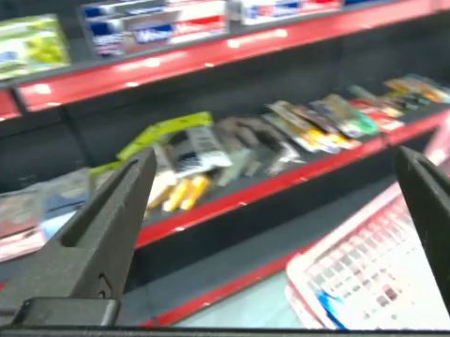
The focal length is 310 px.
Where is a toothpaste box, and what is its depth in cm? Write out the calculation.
Position in the image: (190, 21)
Edges: (91, 39), (225, 16)
Span in the image = √((225 − 91)² + (39 − 16)²) = 136 px
Real span ≈ 23.8 cm
Depth = focal length × real span / span in the image = 310 × 23.8 / 136 = 54.2 cm
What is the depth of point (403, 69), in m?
1.297
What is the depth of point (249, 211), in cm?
126.1
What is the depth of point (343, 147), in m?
0.970
